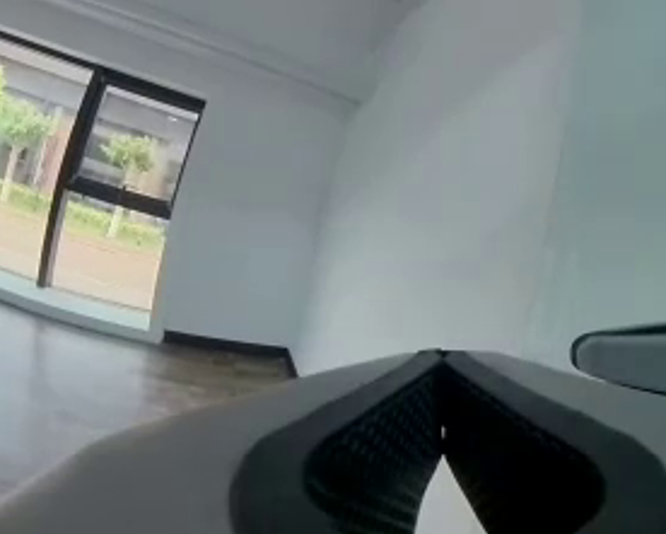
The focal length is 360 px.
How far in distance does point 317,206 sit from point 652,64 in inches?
92.75

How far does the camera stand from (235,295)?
273.9 centimetres

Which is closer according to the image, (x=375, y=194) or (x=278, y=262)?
(x=375, y=194)

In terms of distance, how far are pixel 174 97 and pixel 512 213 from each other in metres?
2.568

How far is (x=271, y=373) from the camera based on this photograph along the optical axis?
266.5cm

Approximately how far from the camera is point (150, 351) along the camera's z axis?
8.328 feet

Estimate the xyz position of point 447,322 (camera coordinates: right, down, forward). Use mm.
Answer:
(336, 177, 1078)

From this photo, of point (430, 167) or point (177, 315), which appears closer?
point (430, 167)

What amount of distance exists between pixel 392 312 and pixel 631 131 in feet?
3.506

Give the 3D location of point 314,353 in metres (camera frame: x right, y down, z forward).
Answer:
(-0.116, 0.521, 2.285)

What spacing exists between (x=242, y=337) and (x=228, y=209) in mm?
928

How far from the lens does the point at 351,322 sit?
1.817 m

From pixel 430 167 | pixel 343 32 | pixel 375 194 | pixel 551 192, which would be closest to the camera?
pixel 551 192

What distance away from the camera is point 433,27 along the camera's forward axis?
1541mm

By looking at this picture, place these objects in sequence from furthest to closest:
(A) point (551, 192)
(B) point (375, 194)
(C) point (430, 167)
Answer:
(B) point (375, 194)
(C) point (430, 167)
(A) point (551, 192)

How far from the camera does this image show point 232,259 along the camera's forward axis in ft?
8.810

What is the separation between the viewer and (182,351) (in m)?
2.664

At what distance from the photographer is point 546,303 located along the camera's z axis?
72.5cm

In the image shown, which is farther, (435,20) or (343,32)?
(343,32)

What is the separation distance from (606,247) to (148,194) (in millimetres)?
2863

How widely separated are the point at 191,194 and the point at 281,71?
1052mm

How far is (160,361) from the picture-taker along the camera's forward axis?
2.446 meters

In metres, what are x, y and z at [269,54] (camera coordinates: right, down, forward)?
(-0.456, -1.266, 2.042)
